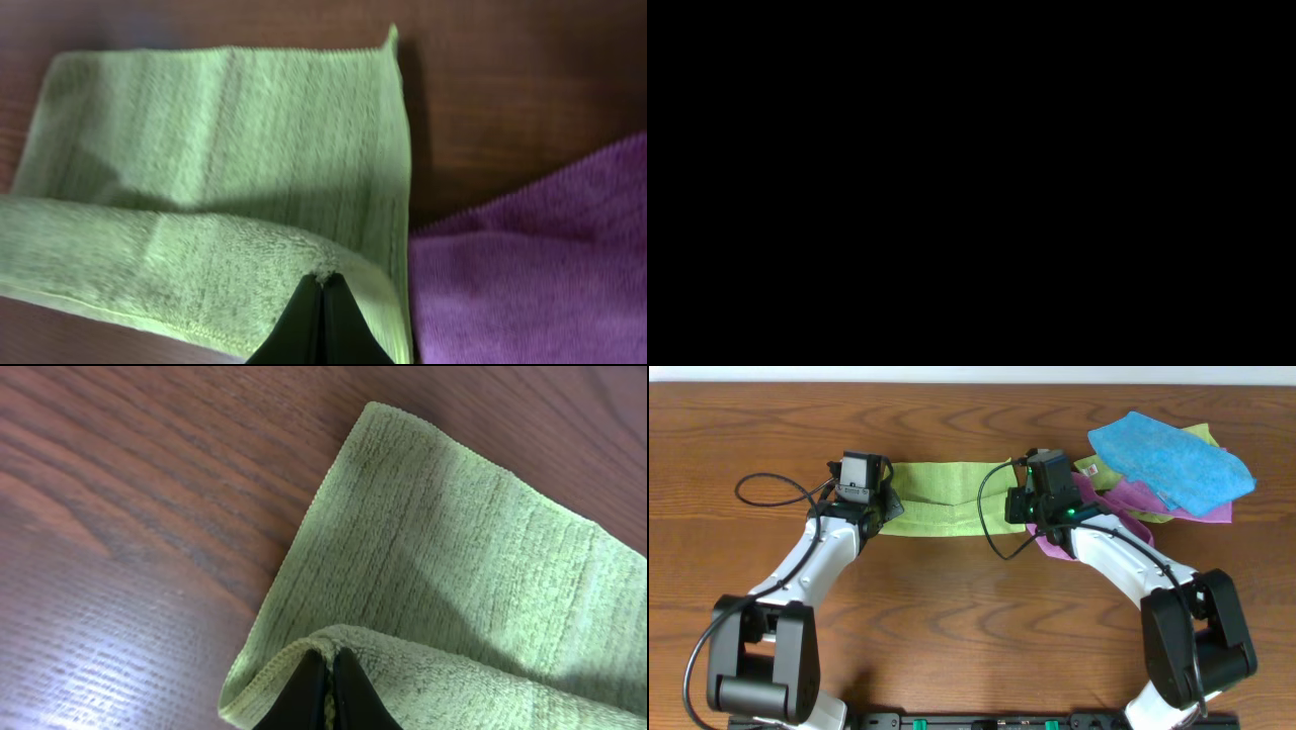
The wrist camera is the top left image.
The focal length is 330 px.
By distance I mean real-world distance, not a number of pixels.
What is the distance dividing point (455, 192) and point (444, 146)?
0.080ft

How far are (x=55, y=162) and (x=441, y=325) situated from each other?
0.281 meters

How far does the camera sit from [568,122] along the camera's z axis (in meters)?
0.152

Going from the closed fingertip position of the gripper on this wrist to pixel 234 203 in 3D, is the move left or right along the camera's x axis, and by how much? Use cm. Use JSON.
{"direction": "left", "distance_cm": 5.0}

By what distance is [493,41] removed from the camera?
6.62 inches

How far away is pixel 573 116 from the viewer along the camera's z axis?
152 mm

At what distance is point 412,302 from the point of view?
5.82 inches

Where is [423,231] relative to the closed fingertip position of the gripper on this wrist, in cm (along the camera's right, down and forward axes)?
(5.1, -1.0, 6.5)

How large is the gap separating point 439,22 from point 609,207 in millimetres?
120

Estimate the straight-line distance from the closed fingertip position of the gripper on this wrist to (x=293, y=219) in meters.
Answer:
0.089

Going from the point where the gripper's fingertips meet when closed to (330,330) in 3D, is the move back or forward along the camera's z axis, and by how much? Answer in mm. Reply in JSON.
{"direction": "back", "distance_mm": 32}

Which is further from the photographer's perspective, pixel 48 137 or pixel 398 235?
pixel 48 137

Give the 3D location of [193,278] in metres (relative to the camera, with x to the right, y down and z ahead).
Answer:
(-0.062, 0.048, 0.160)

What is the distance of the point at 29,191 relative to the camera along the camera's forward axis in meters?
0.245

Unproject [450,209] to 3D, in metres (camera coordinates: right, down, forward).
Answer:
(0.063, 0.014, 0.160)

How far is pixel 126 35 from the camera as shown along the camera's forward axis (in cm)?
24.5

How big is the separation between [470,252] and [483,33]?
0.373ft

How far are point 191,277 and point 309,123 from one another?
0.336 ft

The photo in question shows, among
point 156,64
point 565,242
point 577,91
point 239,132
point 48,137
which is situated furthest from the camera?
point 48,137

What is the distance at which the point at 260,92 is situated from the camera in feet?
0.663

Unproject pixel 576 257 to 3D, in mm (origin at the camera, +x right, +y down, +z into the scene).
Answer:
(101, 30, 128)

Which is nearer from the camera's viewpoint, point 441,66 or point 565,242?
point 565,242

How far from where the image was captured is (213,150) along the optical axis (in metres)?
0.203

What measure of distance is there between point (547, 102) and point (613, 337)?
0.337 ft

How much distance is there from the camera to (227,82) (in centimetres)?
20.9

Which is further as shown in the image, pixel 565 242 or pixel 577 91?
pixel 577 91

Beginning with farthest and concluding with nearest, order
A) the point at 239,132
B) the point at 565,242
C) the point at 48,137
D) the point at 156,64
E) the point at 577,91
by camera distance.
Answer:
the point at 48,137 > the point at 156,64 > the point at 239,132 > the point at 577,91 > the point at 565,242
